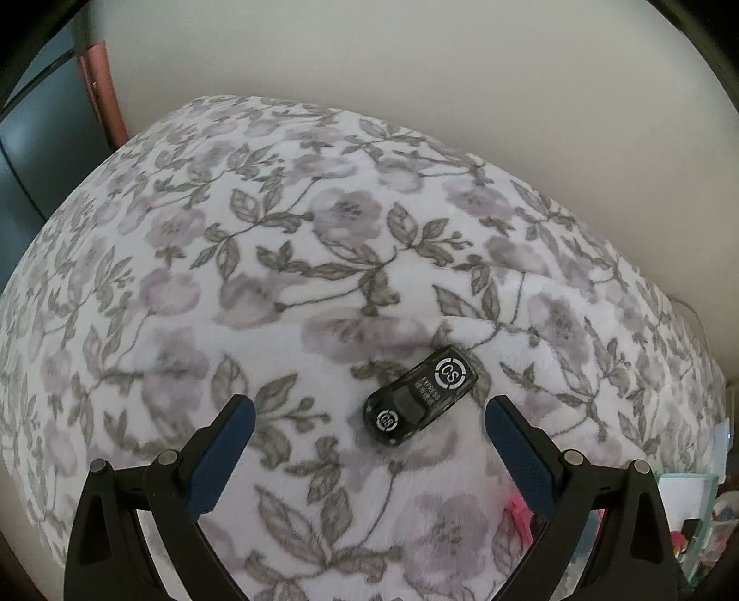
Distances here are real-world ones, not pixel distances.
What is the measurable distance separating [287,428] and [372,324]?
8.2cm

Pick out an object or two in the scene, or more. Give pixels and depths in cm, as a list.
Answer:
- black toy car (420,395): 14.6 cm

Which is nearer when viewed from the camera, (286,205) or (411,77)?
(286,205)

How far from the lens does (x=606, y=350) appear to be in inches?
7.62

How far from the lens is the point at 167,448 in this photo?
0.450 feet

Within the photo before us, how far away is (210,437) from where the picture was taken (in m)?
0.07

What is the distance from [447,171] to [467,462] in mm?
280

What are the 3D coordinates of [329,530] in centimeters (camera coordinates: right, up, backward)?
(-2.2, -12.3, -13.0)

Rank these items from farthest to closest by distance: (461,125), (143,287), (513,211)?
1. (461,125)
2. (513,211)
3. (143,287)

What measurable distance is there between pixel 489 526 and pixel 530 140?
15.71 inches

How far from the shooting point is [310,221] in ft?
0.74

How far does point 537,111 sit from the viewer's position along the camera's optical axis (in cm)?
22.8

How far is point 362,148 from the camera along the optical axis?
284mm

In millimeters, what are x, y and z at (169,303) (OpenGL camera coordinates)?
(-156, 11, -183)

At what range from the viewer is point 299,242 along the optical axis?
0.22 meters

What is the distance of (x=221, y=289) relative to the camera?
19.3 centimetres

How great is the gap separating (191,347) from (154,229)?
15.6 cm

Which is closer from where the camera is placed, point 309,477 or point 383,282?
point 309,477
